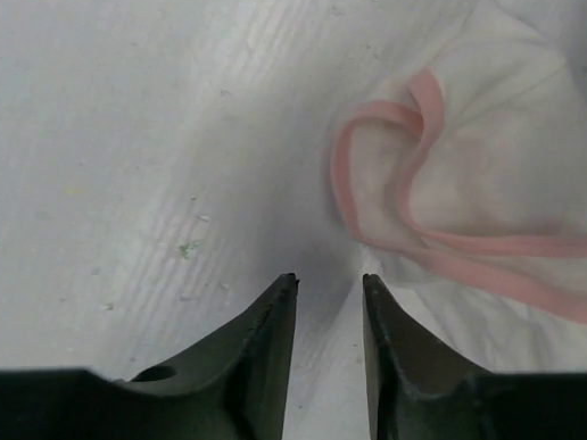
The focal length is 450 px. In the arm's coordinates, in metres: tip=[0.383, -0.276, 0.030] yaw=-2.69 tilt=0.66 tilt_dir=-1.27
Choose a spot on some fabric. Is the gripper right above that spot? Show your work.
Fabric: at (473, 171)
Going straight down, the gripper lands at: (328, 267)
Offset right in the image ≈ 0.052 m
Offset up in the image ≈ 0.035 m
Image right, in the arm's axes = (cos(yaw), sin(yaw)) = (cos(-2.69), sin(-2.69)) = (-0.900, -0.436)
Image up, in the arm's axes = (-sin(yaw), cos(yaw)) = (0.436, -0.900)
Move = offset right × image right + offset up × image up = 0.052 × (-0.900, -0.436) + 0.035 × (0.436, -0.900) = (-0.032, -0.054) m
Goal = tip + move = (0.383, -0.276) + (-0.032, -0.054) = (0.351, -0.330) m
Length of the move = √((-0.032)² + (-0.054)²) = 0.063 m
Lined up (within 0.02 m)? 0.063 ≥ 0.02, so no
